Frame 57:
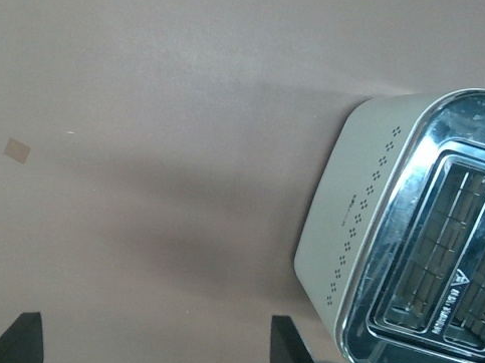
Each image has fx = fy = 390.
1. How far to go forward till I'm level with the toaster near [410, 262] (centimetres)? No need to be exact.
14 cm
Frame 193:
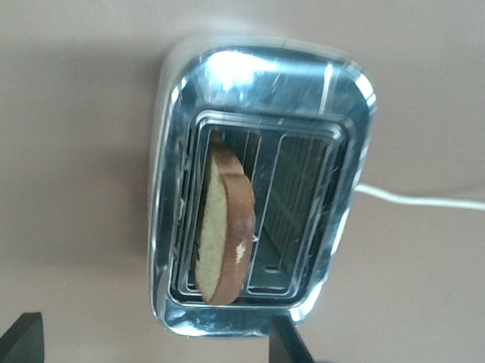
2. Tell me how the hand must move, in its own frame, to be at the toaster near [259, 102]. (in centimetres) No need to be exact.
right by 6 cm, up by 10 cm, forward by 11 cm
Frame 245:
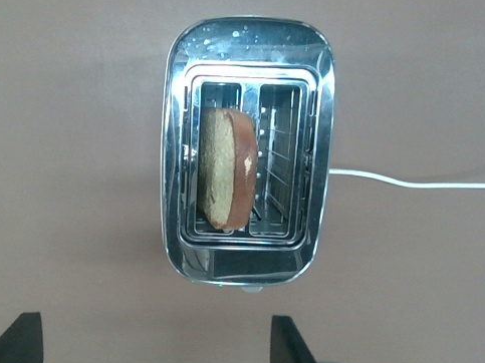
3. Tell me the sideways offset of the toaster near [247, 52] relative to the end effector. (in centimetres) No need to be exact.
right by 7 cm
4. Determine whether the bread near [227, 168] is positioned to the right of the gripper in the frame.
yep
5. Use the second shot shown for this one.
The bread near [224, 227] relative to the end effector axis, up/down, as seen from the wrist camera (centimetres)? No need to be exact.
up by 2 cm
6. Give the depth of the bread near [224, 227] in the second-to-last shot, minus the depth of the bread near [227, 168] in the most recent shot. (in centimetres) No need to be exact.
-6 cm
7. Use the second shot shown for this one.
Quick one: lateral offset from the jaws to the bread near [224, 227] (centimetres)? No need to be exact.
right by 4 cm
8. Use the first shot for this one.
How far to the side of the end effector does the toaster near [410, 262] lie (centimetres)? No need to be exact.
right by 19 cm
